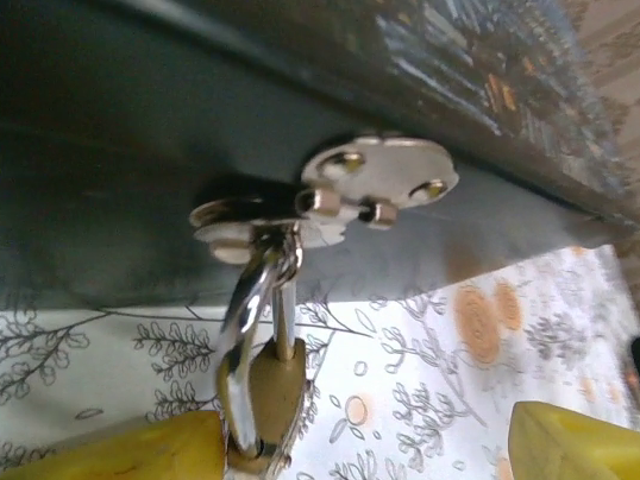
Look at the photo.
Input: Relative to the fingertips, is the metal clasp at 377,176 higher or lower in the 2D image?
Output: higher
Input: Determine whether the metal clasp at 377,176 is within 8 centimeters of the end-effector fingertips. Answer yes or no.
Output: yes
